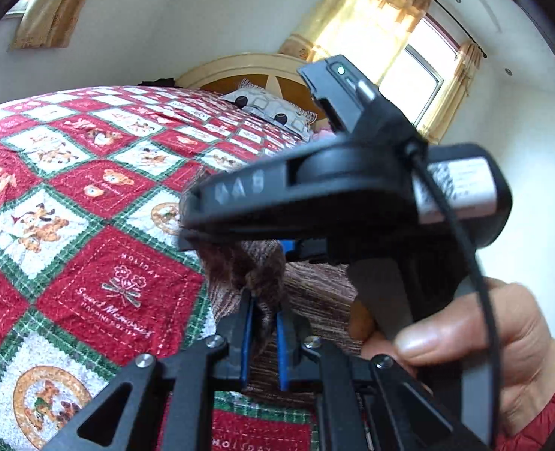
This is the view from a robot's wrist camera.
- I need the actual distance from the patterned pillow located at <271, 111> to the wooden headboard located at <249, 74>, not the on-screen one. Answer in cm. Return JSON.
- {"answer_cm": 46.8}
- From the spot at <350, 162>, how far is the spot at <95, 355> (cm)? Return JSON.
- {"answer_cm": 14.3}
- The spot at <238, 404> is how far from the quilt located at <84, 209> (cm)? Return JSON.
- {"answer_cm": 19.2}
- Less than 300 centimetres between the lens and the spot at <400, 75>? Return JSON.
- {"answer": true}
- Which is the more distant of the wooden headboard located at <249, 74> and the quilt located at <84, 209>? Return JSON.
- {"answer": "wooden headboard"}
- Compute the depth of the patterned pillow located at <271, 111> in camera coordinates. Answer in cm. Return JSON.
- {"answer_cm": 129.8}
